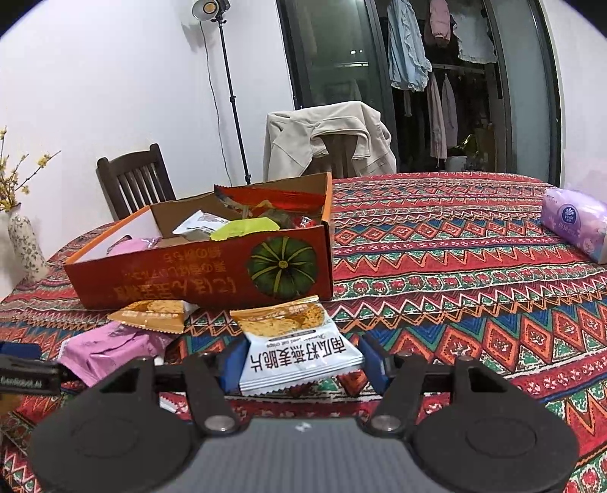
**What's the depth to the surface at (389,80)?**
Depth: 61.3 in.

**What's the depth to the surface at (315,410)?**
Depth: 5.9 in.

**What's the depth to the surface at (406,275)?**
Depth: 10.1 in.

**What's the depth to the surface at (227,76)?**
Depth: 57.1 in.

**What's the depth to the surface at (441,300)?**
Depth: 8.5 in.

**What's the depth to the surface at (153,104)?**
Depth: 40.7 in.

